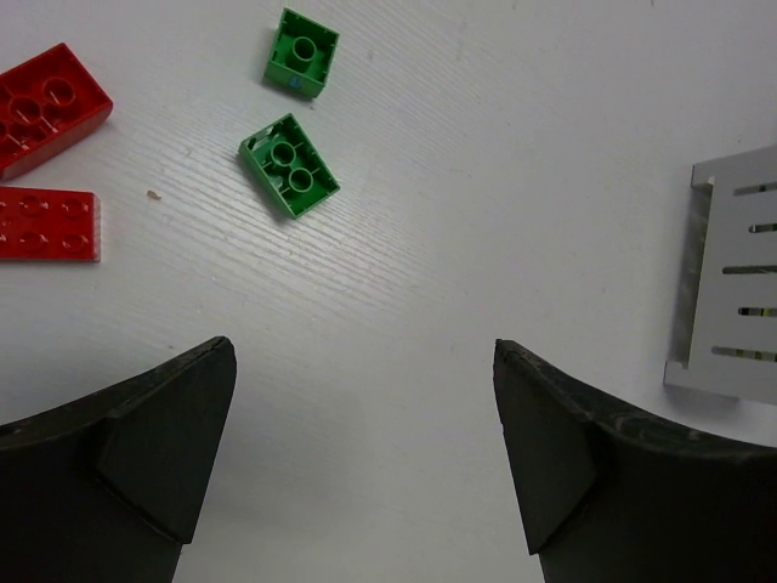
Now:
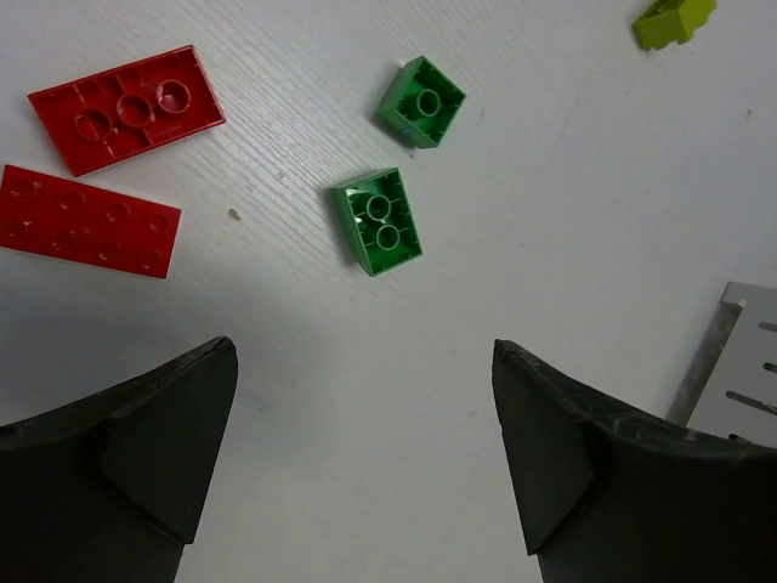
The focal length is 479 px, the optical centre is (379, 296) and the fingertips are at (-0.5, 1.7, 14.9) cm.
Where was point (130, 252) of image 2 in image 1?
[50, 239]
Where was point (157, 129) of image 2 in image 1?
[50, 123]
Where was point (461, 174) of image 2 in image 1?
[366, 114]
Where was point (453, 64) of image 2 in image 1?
[327, 17]
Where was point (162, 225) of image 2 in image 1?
[76, 208]
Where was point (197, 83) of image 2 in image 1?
[77, 75]
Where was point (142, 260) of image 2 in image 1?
[63, 244]
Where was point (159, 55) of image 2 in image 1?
[35, 57]
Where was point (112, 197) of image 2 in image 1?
[23, 192]
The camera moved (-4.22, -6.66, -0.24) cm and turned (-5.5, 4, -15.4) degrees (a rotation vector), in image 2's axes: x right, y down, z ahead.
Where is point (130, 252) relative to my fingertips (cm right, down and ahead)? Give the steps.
Same point in image 1: (50, 239)
Lens distortion: small
Corrected for the turn = (50, 239) rotated by (5.5, -4, 15.4) degrees = (25, 90)
Shift in y = 90 - 252 = -162 px
Pixels from centre = 90 - 296 = -206 px
Depth = (focal length * move down - pixels from centre * move ahead) / shift = (479 * (-6.66) - (-206) * (-0.24)) / (-162) = (-3190.14 - 49.44) / (-162) = -3239.58 / (-162) = 20.0 cm
Right of the camera = (x - centre x) * depth / focal length = (130 - 379) * 20.0 / 479 = -10.4 cm
Down from the camera = (y - centre y) * depth / focal length = (252 - 296) * 20.0 / 479 = -1.8 cm
From the fingertips = (right, down, depth) - fingertips = (-10.4, -1.8, 20.0) - (-0.5, 1.7, 14.9) = (-9.9, -3.5, 5.1) cm
If I closed now, would that point be between the fingertips? no
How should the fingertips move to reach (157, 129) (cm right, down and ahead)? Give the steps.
Same point in image 1: (50, 123)
Lens distortion: small
Corrected for the turn = (50, 123) rotated by (5.5, -4, 15.4) degrees = (51, -37)
Shift in y = -37 - 129 = -166 px
Pixels from centre = -37 - 296 = -333 px
Depth = (focal length * move down - pixels from centre * move ahead) / shift = (479 * (-6.66) - (-333) * (-0.24)) / (-166) = (-3190.14 - 79.92) / (-166) = -3270.06 / (-166) = 19.7 cm
Right of the camera ~ -9.3 cm
Down from the camera ~ -6.9 cm
From the fingertips = (right, down, depth) - fingertips = (-9.3, -6.9, 19.7) - (-0.5, 1.7, 14.9) = (-8.8, -8.6, 4.8) cm
If I closed now, would that point be between the fingertips? no
